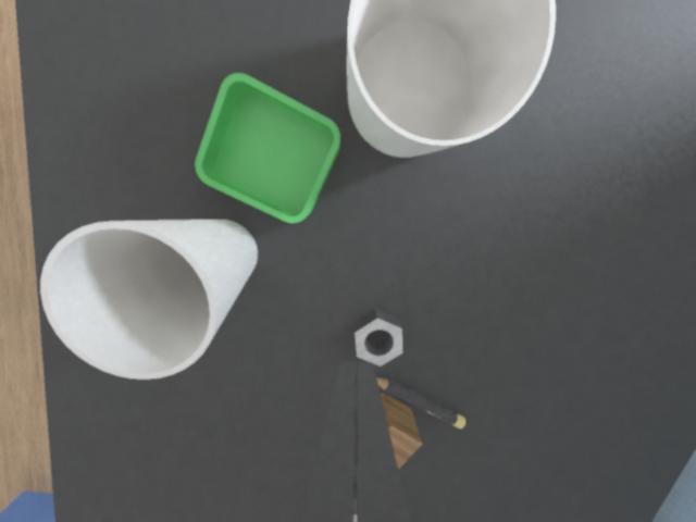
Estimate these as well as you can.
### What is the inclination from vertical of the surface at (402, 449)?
90°.

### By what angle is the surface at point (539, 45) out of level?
90°.

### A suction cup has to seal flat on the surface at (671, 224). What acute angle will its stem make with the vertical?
0°.

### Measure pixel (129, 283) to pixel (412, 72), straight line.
22.8 cm.

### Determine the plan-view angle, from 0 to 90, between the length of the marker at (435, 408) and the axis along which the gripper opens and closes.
31°.

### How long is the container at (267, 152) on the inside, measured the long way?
7.4 cm.

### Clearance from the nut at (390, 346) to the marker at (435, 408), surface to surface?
2.2 cm.

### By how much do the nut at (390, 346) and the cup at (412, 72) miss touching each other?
12.5 cm.

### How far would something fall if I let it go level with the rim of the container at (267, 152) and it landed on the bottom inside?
2.1 cm.

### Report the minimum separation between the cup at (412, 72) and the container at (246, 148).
1.3 cm.

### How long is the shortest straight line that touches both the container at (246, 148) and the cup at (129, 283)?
2.0 cm.

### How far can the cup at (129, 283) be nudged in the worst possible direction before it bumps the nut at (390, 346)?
9.5 cm.

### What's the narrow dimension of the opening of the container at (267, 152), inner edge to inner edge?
6.7 cm.

